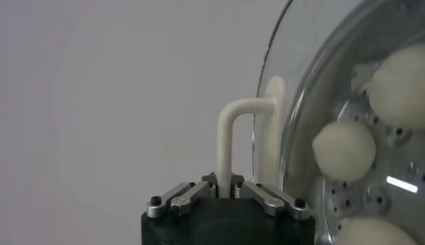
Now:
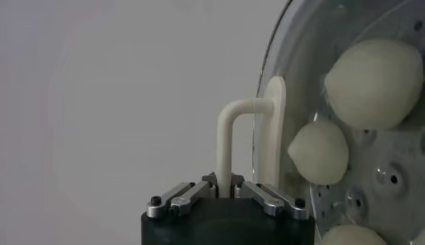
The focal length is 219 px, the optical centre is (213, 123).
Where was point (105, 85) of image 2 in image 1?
[126, 69]
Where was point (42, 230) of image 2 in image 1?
[31, 206]
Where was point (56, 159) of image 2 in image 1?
[61, 135]
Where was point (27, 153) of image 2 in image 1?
[32, 124]
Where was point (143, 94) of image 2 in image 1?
[162, 84]
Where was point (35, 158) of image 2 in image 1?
[39, 130]
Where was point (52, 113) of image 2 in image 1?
[66, 87]
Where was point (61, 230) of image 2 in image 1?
[51, 208]
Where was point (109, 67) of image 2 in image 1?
[134, 52]
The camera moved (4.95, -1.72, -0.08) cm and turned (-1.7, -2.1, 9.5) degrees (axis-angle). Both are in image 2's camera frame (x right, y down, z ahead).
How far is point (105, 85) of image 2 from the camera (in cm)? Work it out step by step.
In image 1: (126, 69)
Lens distortion: small
With the camera's turn undone = (126, 69) rotated by (1.7, 2.1, -9.5) degrees = (126, 77)
Shift in x = 126 - 105 = 21 px
Pixels from centre = 126 - 213 = -87 px
Depth = (focal length * move right - pixels from centre * move ahead) / shift = (219 * 4.95 - (-87) * (-0.08)) / 21 = (1084.05 - 6.96) / 21 = 1077.09 / 21 = 51.3 cm
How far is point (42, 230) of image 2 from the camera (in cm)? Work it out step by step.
In image 1: (31, 206)
Lens distortion: small
With the camera's turn undone = (31, 206) rotated by (1.7, 2.1, -9.5) degrees = (61, 223)
Shift in x = 61 - 42 = 19 px
Pixels from centre = 61 - 213 = -152 px
Depth = (focal length * move right - pixels from centre * move ahead) / shift = (219 * 4.95 - (-152) * (-0.08)) / 19 = (1084.05 - 12.16) / 19 = 1071.89 / 19 = 56.4 cm
